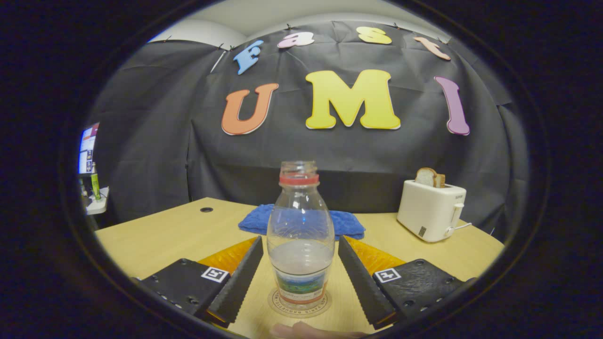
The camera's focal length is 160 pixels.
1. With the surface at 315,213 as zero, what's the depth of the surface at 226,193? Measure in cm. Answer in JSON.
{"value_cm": 64.0}
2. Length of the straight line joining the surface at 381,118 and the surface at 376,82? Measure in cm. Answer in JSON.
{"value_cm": 19.7}
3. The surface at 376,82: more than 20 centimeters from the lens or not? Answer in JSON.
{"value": true}
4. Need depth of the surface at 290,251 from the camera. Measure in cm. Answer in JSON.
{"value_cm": 11.0}
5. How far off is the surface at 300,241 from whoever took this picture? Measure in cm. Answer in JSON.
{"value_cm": 11.0}
